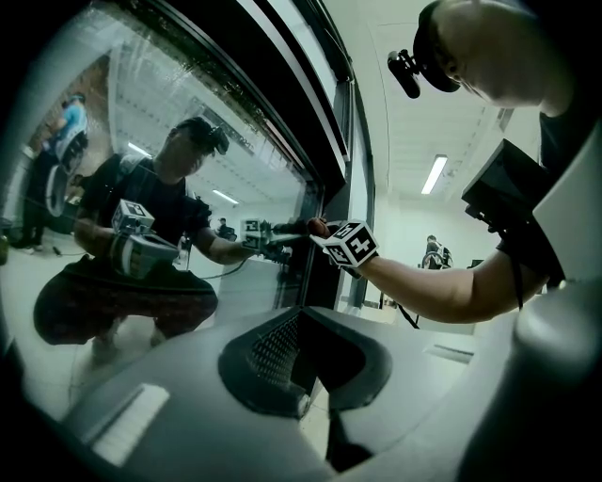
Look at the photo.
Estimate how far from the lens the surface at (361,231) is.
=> 0.251 m
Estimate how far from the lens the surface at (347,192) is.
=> 0.491 m
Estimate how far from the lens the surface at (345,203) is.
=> 0.489 m
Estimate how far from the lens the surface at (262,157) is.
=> 0.303 m
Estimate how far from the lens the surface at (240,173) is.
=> 0.263 m
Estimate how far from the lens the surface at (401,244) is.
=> 2.757 m
